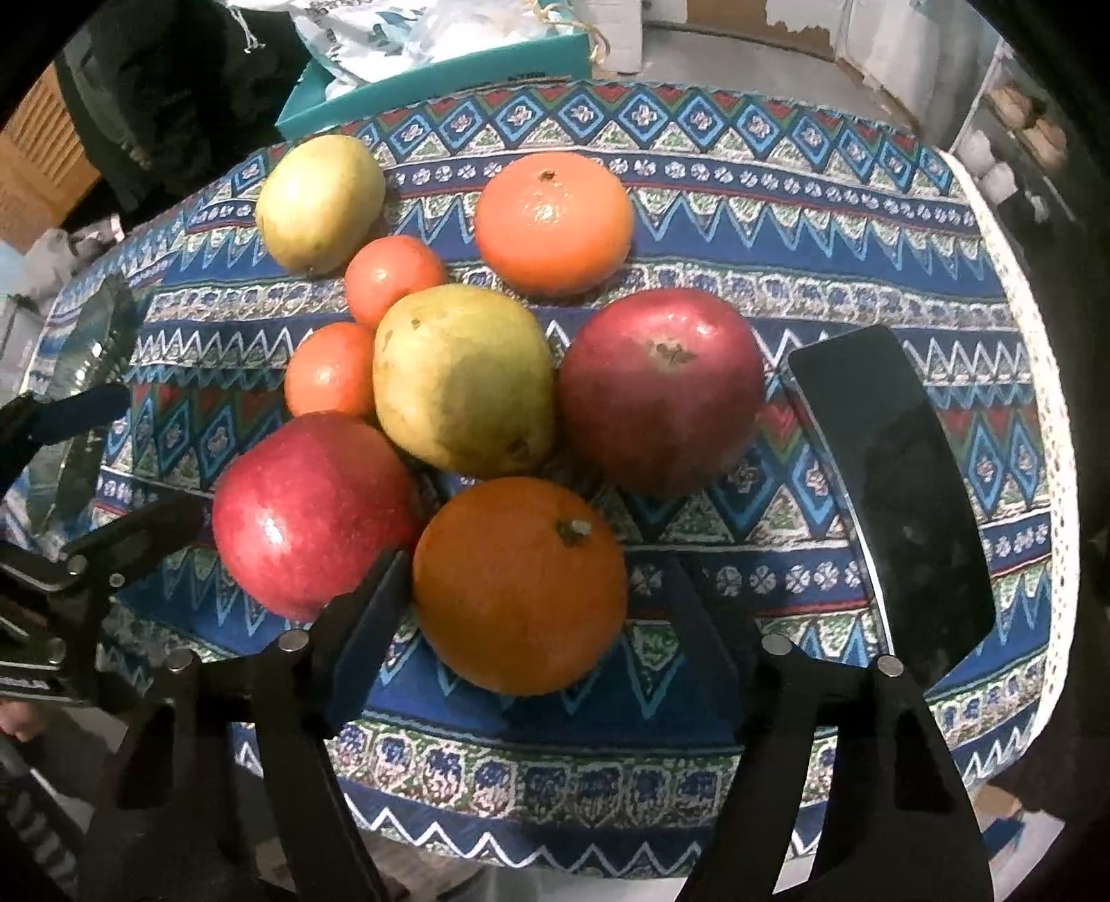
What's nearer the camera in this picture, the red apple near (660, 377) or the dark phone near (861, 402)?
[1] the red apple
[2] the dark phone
1

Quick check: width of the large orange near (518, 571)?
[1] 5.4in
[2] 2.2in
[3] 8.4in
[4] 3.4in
2

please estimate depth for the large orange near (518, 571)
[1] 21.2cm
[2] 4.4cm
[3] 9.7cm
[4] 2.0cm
3

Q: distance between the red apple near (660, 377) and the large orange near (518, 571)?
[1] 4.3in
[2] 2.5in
2

